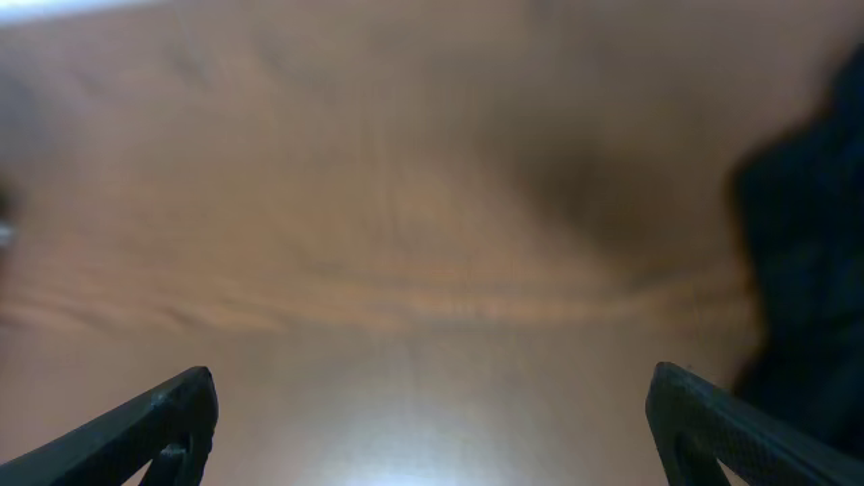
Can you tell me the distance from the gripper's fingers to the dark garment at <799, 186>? 0.299 m.
